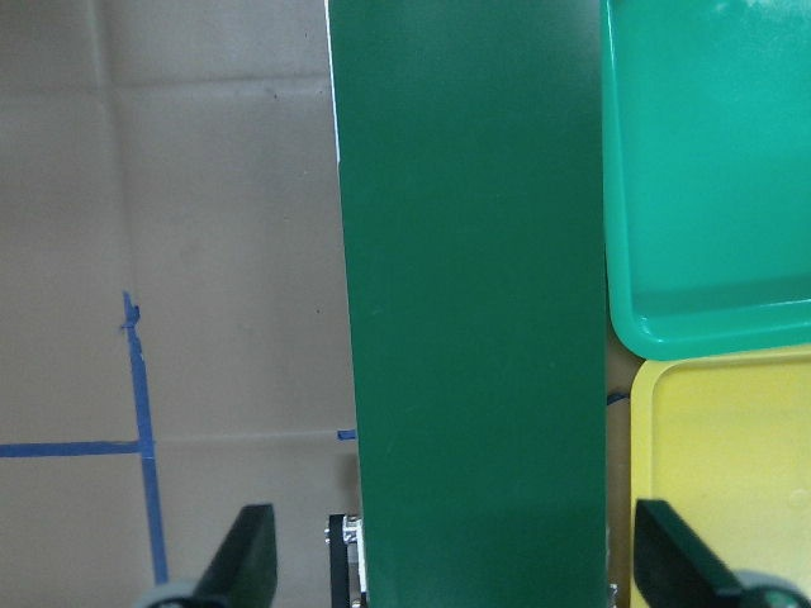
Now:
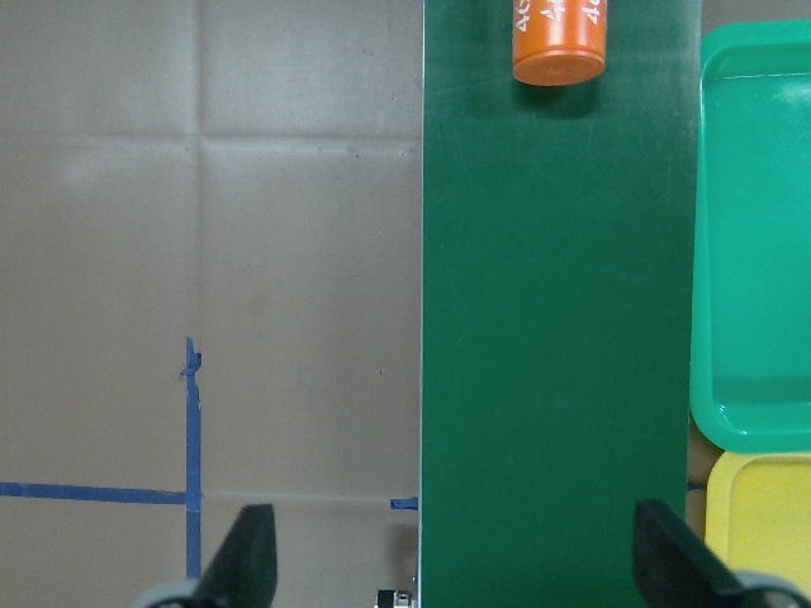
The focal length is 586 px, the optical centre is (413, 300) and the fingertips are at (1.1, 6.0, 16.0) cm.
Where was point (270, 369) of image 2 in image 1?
[209, 315]
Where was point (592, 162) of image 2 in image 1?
[497, 88]
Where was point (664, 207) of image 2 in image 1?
[569, 129]
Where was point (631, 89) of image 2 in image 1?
[531, 9]
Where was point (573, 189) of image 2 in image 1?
[481, 116]
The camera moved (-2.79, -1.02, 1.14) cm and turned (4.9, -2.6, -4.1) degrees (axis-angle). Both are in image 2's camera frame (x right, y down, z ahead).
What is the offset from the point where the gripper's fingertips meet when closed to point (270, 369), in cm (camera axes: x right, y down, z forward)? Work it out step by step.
In image 1: (209, 315)
Lens distortion: small
Corrected for the turn = (209, 315) rotated by (-4.9, 2.6, 4.1) degrees = (235, 351)
Shift in x = 235 - 270 = -35 px
Pixels from centre = 235 - 413 = -178 px
Depth = (focal length * move right - pixels from centre * move ahead) / shift = (586 * (-2.79) - (-178) * 1.14) / (-35) = (-1634.94 - (-202.92)) / (-35) = -1432.02 / (-35) = 40.9 cm
Right of the camera = (x - centre x) * depth / focal length = (270 - 413) * 40.9 / 586 = -10.0 cm
Down from the camera = (y - centre y) * depth / focal length = (369 - 300) * 40.9 / 586 = 4.8 cm
From the fingertips = (right, down, depth) - fingertips = (-10.0, 4.8, 40.9) - (1.1, 6.0, 16.0) = (-11.1, -1.2, 24.9) cm
Between the fingers? no
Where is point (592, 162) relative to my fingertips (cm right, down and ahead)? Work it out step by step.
In image 1: (497, 88)
Lens distortion: small
Corrected for the turn = (497, 88) rotated by (-4.9, 2.6, 4.1) degrees = (535, 149)
Shift in x = 535 - 592 = -57 px
Pixels from centre = 535 - 413 = 122 px
Depth = (focal length * move right - pixels from centre * move ahead) / shift = (586 * (-2.79) - 122 * 1.14) / (-57) = (-1634.94 - 139.08) / (-57) = -1774.02 / (-57) = 31.1 cm
Right of the camera = (x - centre x) * depth / focal length = (592 - 413) * 31.1 / 586 = 9.5 cm
Down from the camera = (y - centre y) * depth / focal length = (162 - 300) * 31.1 / 586 = -7.3 cm
From the fingertips = (right, down, depth) - fingertips = (9.5, -7.3, 31.1) - (1.1, 6.0, 16.0) = (8.4, -13.3, 15.1) cm
Between the fingers? no
